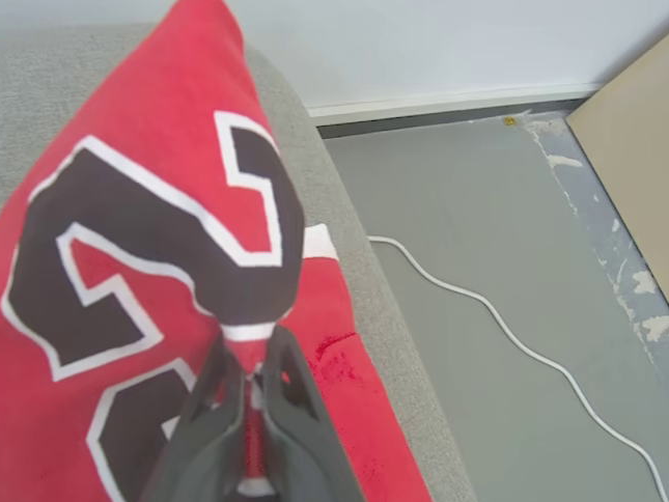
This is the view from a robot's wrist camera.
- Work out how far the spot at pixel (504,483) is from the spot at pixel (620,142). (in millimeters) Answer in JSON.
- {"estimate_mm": 629}
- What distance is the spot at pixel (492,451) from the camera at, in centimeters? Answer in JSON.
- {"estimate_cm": 63.8}
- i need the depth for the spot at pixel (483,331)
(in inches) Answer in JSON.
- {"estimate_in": 28.5}
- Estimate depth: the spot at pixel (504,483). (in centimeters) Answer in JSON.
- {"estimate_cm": 62.4}
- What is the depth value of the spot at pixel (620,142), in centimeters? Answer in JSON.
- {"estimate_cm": 95.3}
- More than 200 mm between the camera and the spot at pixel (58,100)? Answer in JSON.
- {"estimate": true}
